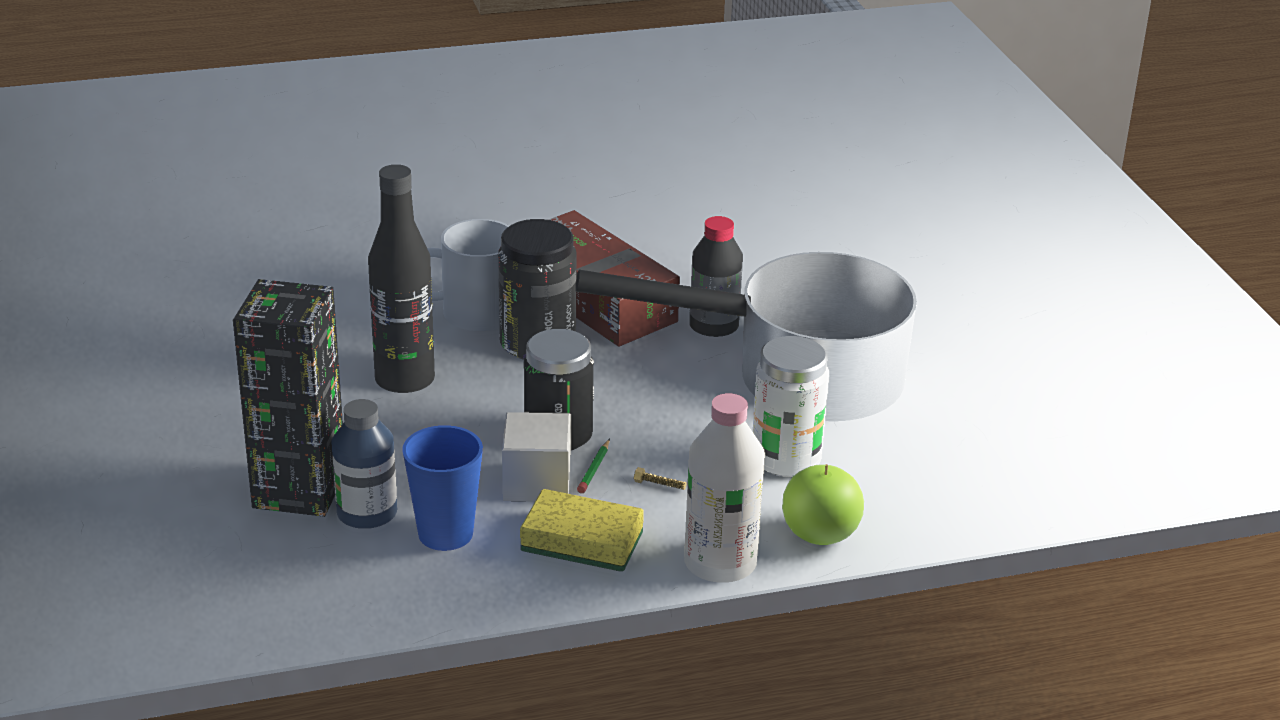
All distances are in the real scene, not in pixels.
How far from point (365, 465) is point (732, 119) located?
920 mm

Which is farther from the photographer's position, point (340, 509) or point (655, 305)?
point (655, 305)

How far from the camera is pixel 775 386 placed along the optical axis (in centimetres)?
182.8

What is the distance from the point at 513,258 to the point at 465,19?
295.7cm

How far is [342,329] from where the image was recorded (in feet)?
6.830

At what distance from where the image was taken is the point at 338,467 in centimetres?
177.6

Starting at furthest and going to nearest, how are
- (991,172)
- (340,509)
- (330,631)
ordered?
(991,172)
(340,509)
(330,631)

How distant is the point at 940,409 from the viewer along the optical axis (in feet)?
6.512

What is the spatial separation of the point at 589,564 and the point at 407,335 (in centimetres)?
33.0

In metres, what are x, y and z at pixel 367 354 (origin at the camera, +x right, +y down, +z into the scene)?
(-0.278, -0.006, 2.043)

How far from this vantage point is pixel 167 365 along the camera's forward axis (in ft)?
6.619

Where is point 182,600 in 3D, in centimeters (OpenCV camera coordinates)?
(-39.1, 20.6, 171.4)

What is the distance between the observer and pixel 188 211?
2.284 meters

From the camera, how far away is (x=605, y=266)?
2090 mm

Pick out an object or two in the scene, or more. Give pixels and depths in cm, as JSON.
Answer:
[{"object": "sponge", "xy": [582, 530], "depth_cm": 176.5}, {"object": "cup", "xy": [443, 484], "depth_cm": 172.8}]

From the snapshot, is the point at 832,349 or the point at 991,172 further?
the point at 991,172

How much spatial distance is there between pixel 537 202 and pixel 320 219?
249 millimetres

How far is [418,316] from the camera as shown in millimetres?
1945
